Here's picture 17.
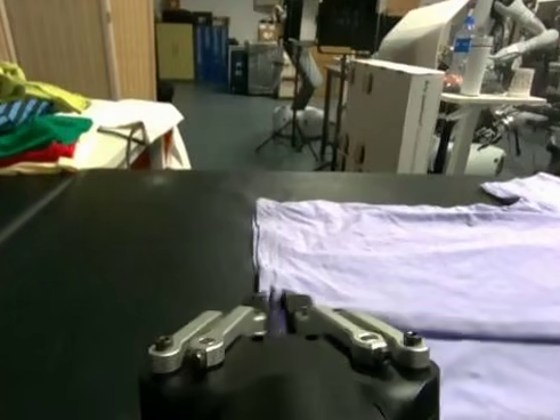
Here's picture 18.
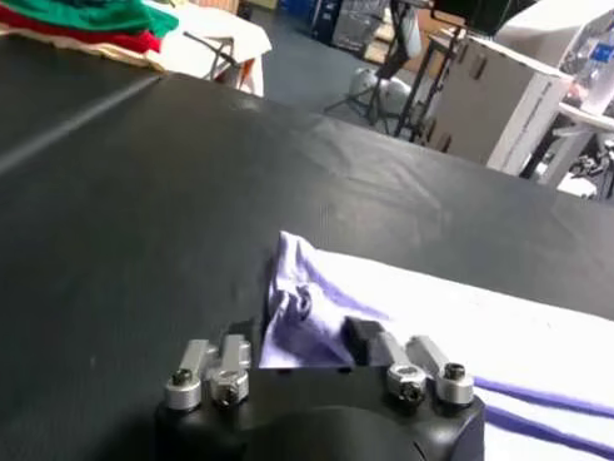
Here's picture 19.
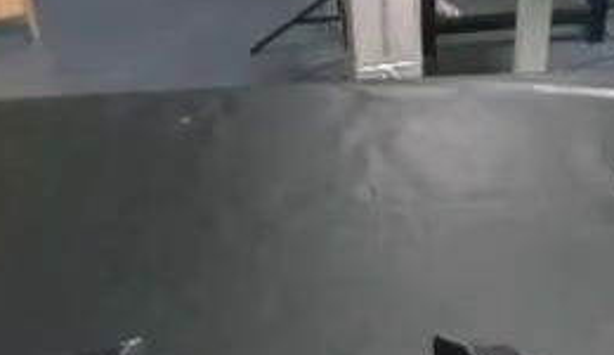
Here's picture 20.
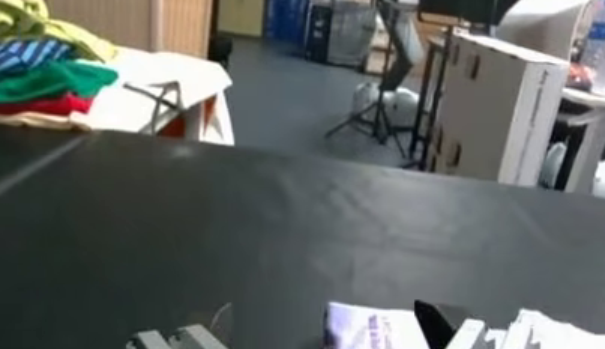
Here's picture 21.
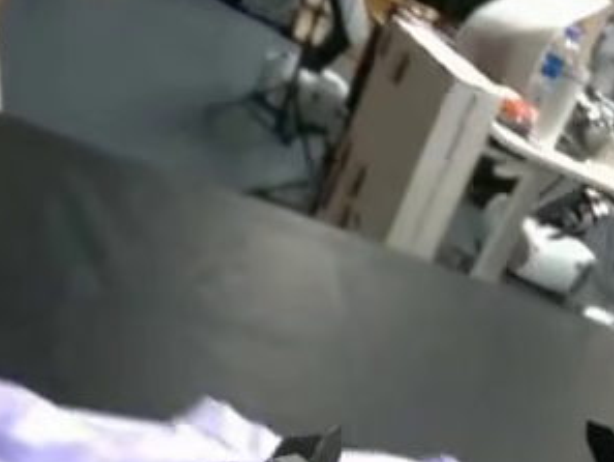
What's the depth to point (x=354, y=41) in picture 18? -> about 5.72 m
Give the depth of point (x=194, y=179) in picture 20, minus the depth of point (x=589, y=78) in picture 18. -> -0.82 m
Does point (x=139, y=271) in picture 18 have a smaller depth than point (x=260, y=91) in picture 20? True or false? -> true
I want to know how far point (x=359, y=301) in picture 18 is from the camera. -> about 0.27 m
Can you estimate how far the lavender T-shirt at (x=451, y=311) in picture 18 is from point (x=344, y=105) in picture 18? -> about 3.43 m
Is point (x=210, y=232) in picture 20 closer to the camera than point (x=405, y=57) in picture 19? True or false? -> true
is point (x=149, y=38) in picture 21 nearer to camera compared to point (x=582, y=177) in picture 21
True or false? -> false
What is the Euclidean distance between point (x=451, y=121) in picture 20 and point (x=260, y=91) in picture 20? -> about 2.87 m
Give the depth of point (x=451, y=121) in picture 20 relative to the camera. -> about 1.77 m
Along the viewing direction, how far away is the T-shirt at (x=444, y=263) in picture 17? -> about 0.36 m
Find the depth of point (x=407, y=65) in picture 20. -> about 3.70 m
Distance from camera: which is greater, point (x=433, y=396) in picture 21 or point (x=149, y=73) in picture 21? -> point (x=149, y=73) in picture 21
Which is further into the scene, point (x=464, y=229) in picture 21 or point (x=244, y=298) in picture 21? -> point (x=464, y=229) in picture 21
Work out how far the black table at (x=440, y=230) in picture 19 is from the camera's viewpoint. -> about 0.43 m
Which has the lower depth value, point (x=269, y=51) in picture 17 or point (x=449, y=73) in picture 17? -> point (x=449, y=73) in picture 17
